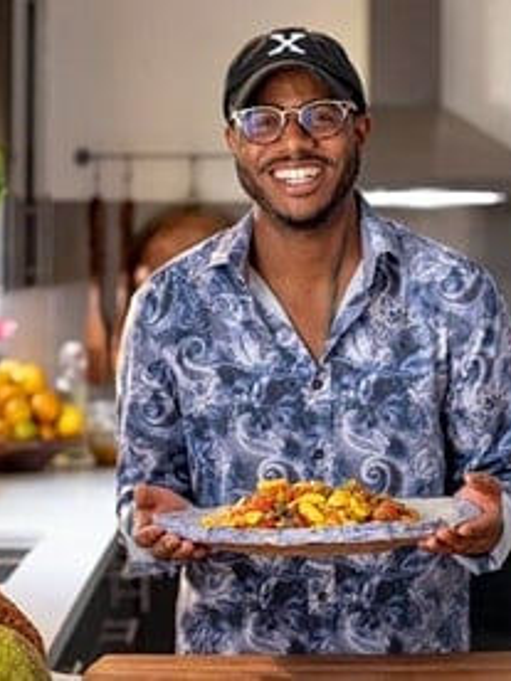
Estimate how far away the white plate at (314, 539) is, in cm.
146.7
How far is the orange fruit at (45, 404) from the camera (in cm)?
367.8
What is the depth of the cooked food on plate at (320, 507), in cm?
155.6
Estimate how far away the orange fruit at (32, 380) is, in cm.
372.7
